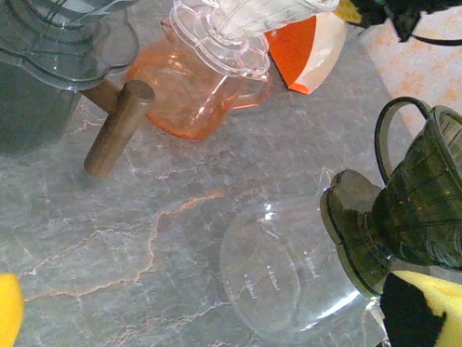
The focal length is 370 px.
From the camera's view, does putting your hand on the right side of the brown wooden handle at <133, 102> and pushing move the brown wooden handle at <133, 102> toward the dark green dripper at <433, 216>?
No

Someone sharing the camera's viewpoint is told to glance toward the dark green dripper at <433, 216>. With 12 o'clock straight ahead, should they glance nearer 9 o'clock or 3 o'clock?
3 o'clock

